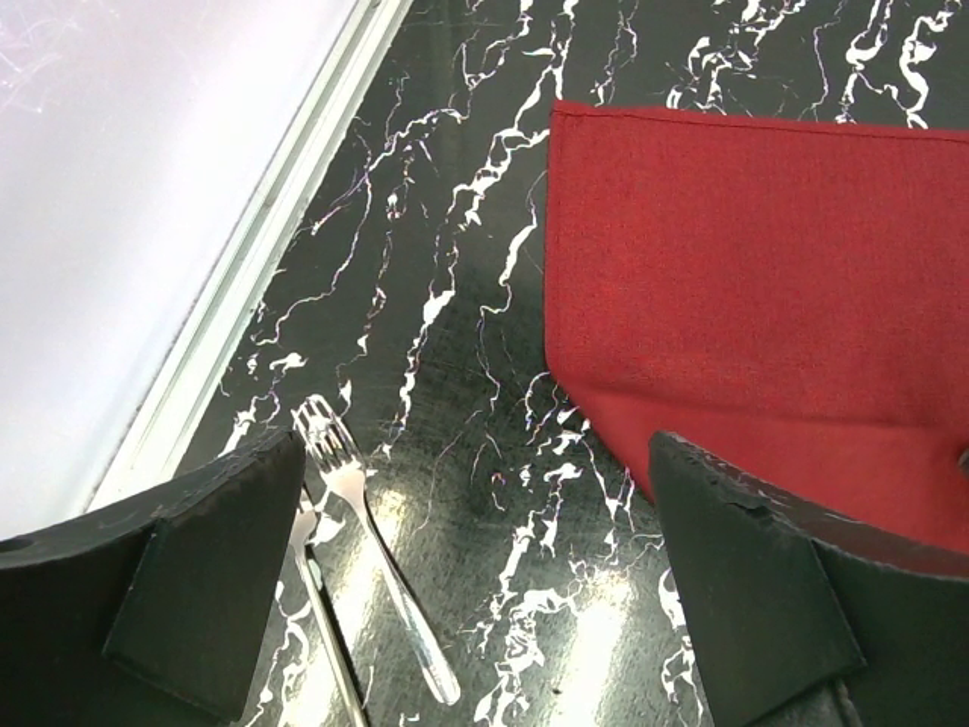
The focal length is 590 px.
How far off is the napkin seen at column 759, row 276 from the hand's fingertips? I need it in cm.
Distance is 32.1 cm.

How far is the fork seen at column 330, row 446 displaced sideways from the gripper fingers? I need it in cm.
It's 9.7 cm left.

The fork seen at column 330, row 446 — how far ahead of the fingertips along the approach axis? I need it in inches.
Looks like 4.7 in.

